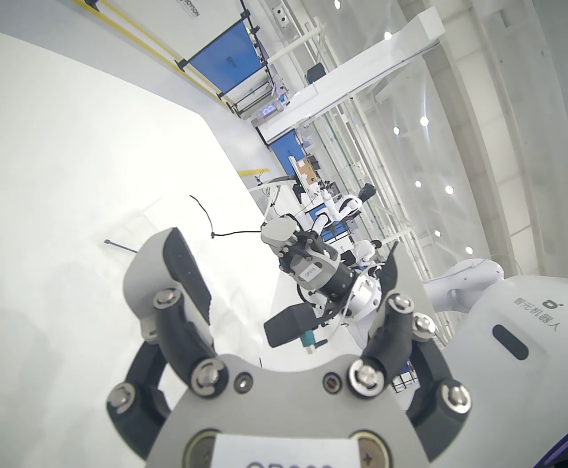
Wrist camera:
What is the depth value of the point at column 341, row 73? (Unit: feet) Leave out the unit. -> 13.3
Compute the depth of the point at column 324, row 70 in camera coordinates. (Unit: feet) Leave out the unit. -> 15.2
The point at column 157, row 292 or the thin dark stick at column 121, row 247: which one is nearer the camera? -> point at column 157, row 292
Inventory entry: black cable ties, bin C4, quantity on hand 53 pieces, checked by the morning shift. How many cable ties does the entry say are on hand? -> 53 pieces
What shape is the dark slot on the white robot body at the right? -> It is a long oval with rounded ends.
From where the camera stands, is the point at column 450, row 207 or the point at column 176, row 75 closer? -> point at column 176, row 75
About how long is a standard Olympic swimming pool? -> A standard Olympic swimming pool is 50 metres long.
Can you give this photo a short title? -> Robot gripper over a white table
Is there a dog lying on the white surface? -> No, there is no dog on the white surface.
